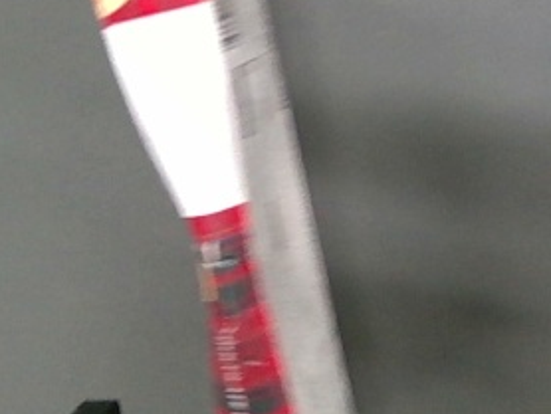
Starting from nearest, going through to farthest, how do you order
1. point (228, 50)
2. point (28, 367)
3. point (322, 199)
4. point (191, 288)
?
point (228, 50)
point (322, 199)
point (191, 288)
point (28, 367)

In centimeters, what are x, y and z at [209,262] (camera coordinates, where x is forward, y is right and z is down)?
(29.8, -2.4, 2.0)

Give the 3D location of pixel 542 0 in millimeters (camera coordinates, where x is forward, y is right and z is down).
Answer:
(317, 116, -90)

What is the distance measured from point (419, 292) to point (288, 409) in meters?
0.09

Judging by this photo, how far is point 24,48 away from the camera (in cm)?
39.4

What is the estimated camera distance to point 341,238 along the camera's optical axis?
379 mm

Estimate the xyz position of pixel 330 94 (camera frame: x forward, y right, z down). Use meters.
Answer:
(0.358, 0.026, -0.053)

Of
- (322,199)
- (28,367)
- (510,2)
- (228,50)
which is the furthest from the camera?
(28,367)

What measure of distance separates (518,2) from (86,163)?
22.6 centimetres

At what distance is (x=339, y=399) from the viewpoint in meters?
0.39

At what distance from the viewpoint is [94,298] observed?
43.0cm

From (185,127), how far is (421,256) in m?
0.14

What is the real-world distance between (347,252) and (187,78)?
0.14 m

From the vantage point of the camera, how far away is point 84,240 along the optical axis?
0.42 meters

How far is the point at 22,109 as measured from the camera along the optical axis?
0.41 metres

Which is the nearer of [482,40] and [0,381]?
[482,40]

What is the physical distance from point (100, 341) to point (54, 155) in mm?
104

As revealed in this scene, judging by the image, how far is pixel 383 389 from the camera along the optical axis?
0.40 m

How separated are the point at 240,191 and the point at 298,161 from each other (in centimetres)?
8.3

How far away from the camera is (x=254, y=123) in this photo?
0.32 metres

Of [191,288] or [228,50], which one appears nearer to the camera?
[228,50]

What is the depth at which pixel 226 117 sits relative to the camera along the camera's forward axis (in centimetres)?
28.5

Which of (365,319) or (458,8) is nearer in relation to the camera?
(458,8)
